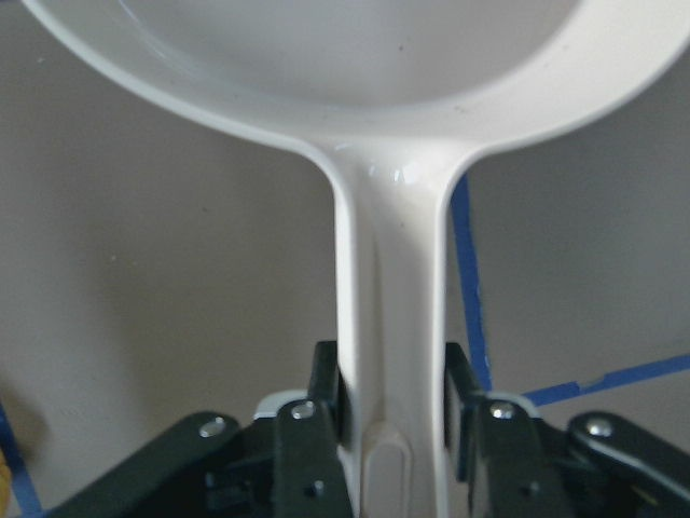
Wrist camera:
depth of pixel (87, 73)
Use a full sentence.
Seen from the camera, pixel (87, 73) lies at a depth of 19.2 cm.
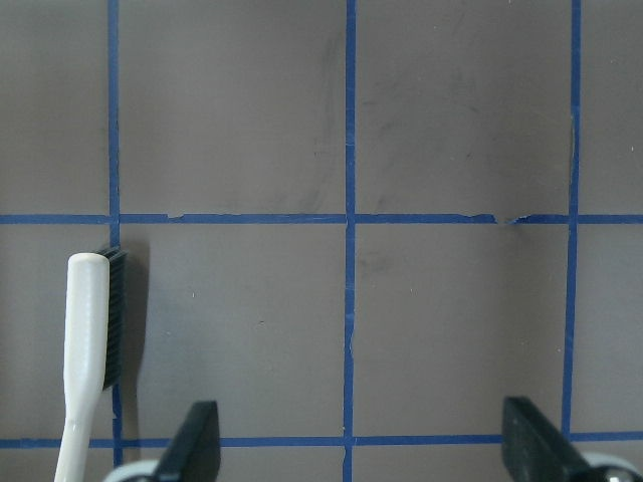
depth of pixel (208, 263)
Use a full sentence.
Seen from the camera, pixel (208, 263) lies at a depth of 48.3 cm.
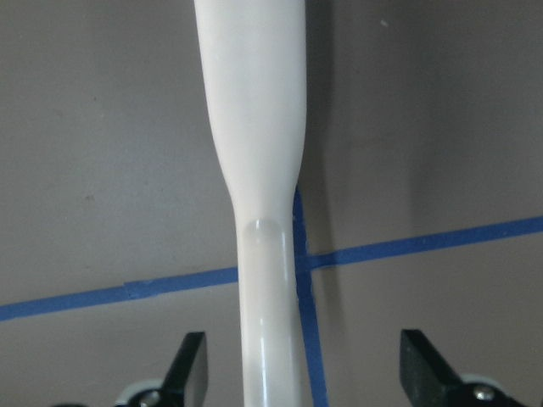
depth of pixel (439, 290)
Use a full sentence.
Seen from the camera, pixel (439, 290) lies at a depth of 23.4 cm.
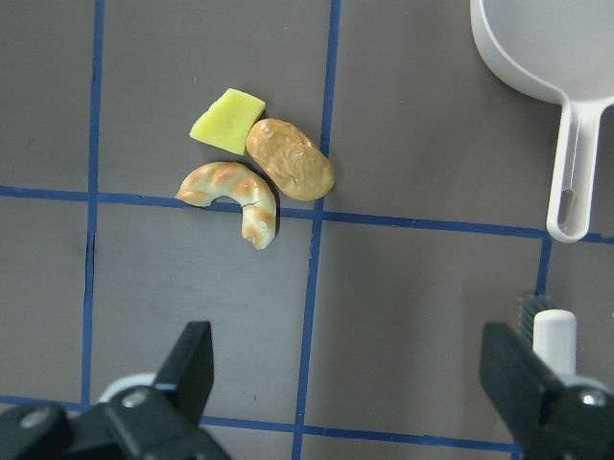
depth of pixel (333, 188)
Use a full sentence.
Seen from the camera, pixel (333, 188) lies at a depth of 45.1 cm.
